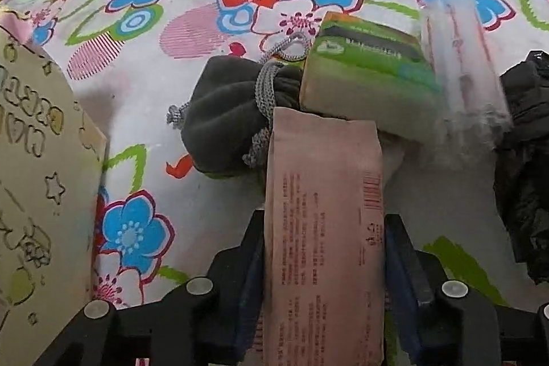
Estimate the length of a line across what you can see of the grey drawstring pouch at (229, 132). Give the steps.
Physical size ≈ 5.5 cm
Edges: (208, 176), (264, 62)
Size in pixels = √((264 - 208)² + (176 - 62)²) = 127 px
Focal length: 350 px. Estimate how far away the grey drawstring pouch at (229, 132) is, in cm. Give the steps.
Distance from the camera = focal length · physical size / size in pixels = 350 · 5.5 / 127 = 15.2 cm
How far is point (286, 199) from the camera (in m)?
0.102
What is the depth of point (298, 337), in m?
0.088
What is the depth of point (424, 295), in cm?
7.5
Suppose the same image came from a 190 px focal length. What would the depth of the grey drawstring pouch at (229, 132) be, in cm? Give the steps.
Distance from the camera = focal length · physical size / size in pixels = 190 · 5.5 / 127 = 8.2 cm
